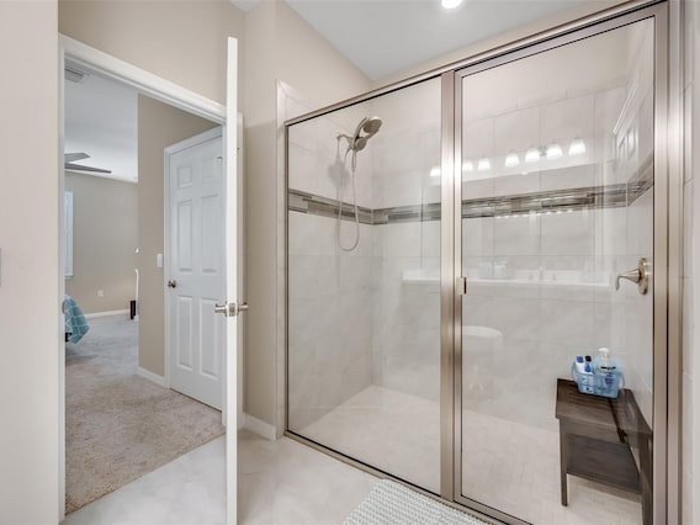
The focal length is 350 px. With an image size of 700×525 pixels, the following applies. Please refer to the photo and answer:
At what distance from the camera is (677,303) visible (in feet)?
3.56

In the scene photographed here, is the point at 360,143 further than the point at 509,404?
Yes

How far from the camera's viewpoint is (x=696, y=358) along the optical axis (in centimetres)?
100

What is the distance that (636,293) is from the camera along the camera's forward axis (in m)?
1.31

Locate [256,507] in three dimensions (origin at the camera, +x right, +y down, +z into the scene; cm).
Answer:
(-41, 109, 156)

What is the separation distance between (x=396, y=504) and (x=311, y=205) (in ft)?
5.45

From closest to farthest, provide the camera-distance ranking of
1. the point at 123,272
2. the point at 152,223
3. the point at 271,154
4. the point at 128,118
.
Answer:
the point at 271,154 → the point at 152,223 → the point at 128,118 → the point at 123,272

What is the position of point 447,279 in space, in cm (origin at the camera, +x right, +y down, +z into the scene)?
(46, 8, 161)

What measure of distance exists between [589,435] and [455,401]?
0.56 metres

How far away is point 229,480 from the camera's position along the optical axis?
1.37 metres

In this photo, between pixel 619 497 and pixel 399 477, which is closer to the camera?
pixel 619 497

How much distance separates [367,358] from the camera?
90.3 inches

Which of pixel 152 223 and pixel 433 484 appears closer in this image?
pixel 433 484

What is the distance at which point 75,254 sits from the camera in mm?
6099

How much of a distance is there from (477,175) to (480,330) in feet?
2.51

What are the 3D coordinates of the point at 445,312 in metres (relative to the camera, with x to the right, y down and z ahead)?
(0.45, 0.23, 1.62)

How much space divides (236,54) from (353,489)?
1967 mm

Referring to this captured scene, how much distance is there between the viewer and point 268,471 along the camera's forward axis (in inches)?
71.7

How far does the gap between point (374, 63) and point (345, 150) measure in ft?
3.60

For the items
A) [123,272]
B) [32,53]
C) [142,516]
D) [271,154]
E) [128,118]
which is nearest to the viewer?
[32,53]

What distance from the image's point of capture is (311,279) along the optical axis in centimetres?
223

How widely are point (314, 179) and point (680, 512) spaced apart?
2.18 meters

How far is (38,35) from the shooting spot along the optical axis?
3.84 feet
